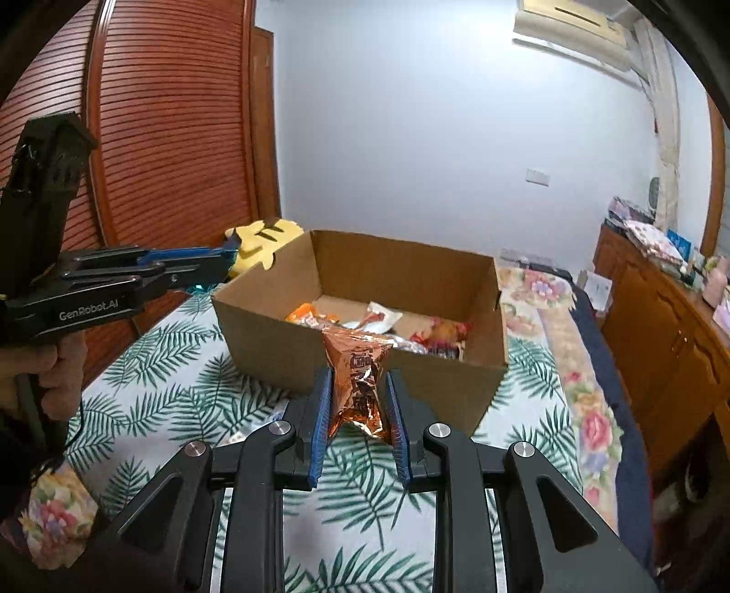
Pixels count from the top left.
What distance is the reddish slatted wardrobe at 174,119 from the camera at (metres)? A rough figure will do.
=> 0.64 metres
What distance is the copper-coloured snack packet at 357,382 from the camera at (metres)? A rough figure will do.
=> 0.12 metres
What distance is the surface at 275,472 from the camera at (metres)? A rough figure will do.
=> 0.07 metres
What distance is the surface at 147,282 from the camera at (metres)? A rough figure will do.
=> 0.11 metres
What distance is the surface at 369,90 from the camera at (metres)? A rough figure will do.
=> 1.55 metres
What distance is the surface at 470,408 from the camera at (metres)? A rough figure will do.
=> 0.23 metres
